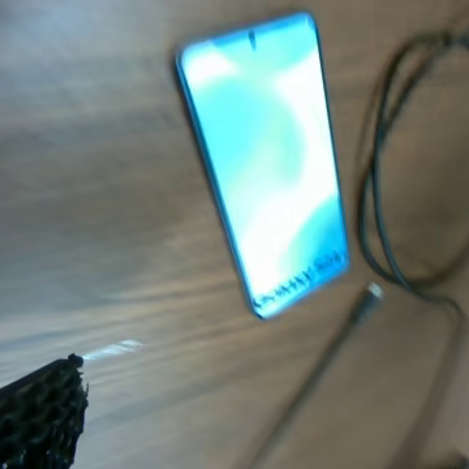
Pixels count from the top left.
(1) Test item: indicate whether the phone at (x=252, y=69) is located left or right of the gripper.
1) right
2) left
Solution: 2)
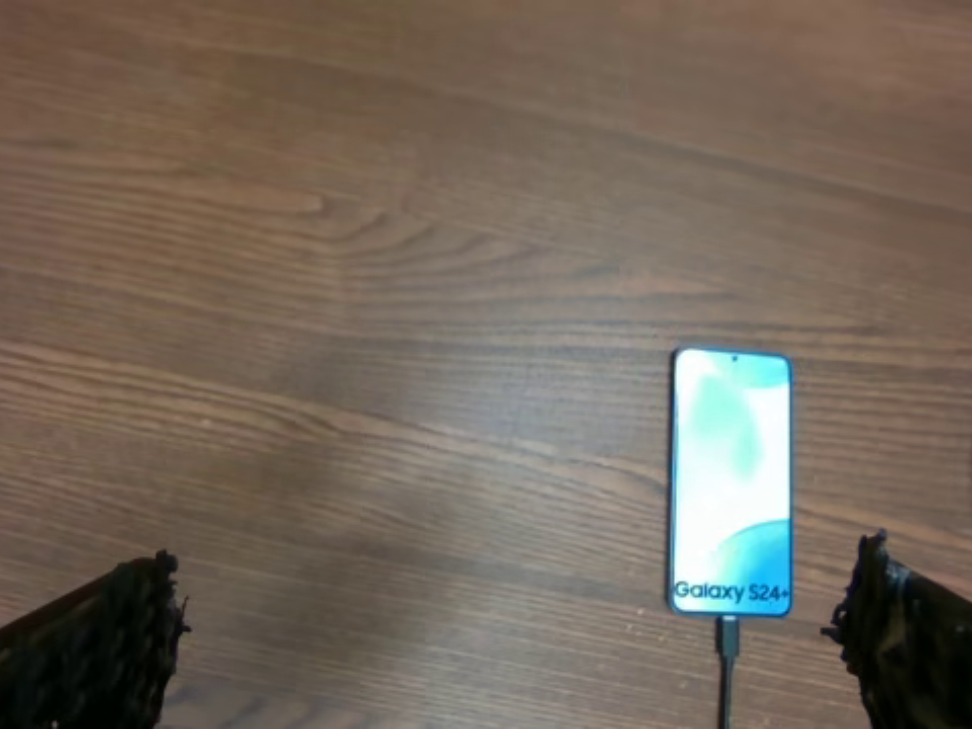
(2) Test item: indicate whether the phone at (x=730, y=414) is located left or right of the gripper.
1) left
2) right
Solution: 2)
